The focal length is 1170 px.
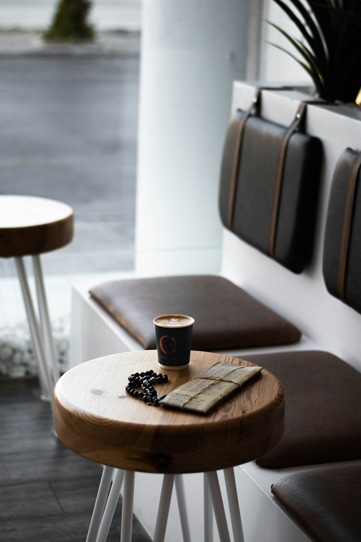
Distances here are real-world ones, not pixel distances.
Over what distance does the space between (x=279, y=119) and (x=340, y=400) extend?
1251mm

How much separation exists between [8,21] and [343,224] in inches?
84.2

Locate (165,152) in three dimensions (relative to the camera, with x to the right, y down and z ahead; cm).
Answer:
(-7, -50, 499)

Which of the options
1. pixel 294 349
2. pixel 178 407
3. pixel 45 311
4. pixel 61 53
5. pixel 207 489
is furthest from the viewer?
pixel 61 53

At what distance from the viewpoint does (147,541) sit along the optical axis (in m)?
2.98

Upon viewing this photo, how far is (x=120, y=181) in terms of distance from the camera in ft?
16.7

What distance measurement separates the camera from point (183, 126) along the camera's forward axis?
4.99m

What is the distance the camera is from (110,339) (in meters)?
3.52

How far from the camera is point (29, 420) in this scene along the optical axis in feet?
13.3

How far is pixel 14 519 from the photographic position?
10.2 ft

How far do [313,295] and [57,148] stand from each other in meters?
1.87

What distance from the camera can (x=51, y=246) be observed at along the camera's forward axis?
144 inches

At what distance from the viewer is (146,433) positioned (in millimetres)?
1746

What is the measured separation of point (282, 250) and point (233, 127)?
2.19ft

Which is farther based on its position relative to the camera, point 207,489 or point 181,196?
point 181,196

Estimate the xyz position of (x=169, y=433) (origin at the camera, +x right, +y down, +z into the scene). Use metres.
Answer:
(-0.02, 0.24, 1.74)

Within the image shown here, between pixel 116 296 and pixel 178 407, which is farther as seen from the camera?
pixel 116 296

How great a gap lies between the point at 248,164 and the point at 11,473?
121 cm

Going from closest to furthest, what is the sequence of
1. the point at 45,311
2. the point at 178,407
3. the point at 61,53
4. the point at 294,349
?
the point at 178,407 → the point at 294,349 → the point at 45,311 → the point at 61,53

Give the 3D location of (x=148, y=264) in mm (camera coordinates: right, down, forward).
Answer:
(-136, -28, 4976)

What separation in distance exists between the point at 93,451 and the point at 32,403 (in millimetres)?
2484

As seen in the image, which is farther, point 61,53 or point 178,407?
point 61,53

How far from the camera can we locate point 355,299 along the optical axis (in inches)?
112
